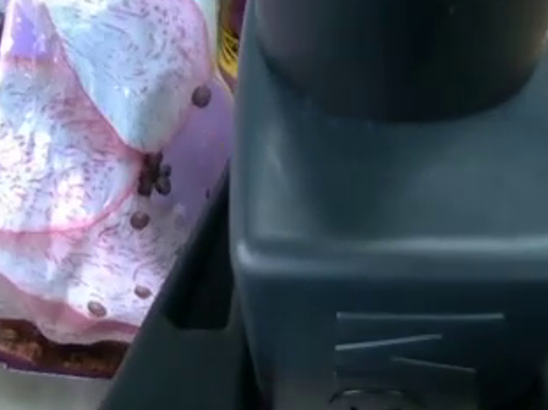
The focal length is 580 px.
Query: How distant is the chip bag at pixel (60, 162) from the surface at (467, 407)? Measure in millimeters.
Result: 88 mm
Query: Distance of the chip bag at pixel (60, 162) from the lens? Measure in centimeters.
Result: 11.9 cm
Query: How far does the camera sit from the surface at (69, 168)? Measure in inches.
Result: 4.7 in
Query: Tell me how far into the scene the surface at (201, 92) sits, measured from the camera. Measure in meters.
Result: 0.126 m
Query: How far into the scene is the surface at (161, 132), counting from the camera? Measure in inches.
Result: 4.9 in
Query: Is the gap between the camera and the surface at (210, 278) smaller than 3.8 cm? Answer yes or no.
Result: no
